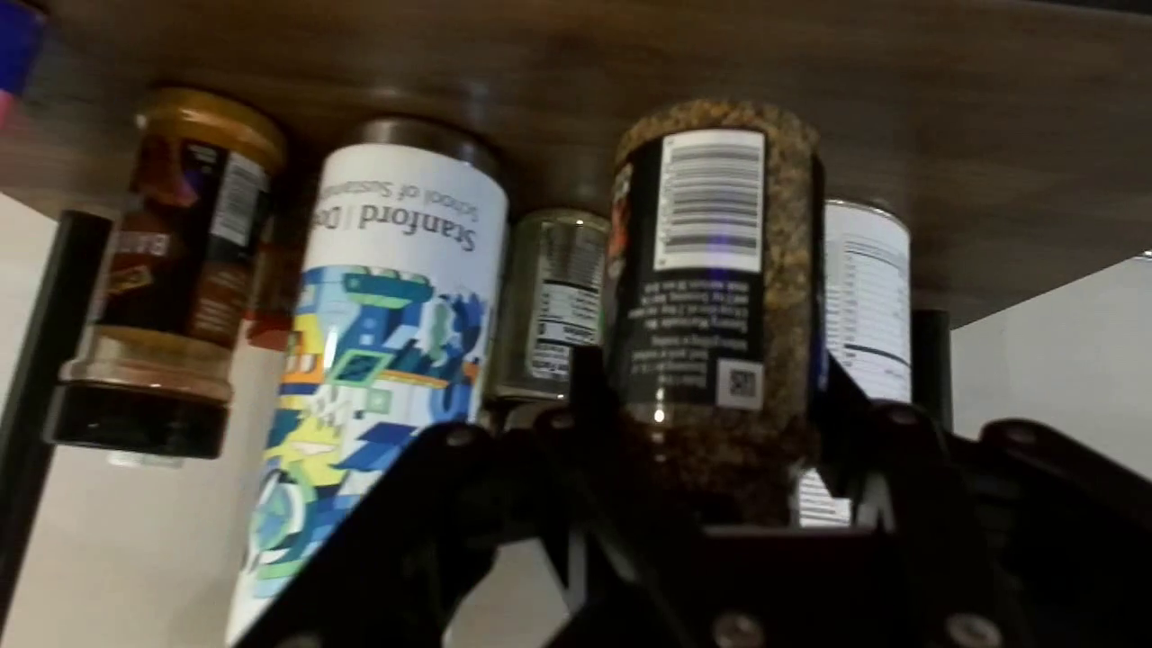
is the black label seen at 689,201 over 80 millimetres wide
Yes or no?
No
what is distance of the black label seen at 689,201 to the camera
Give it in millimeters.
145 millimetres
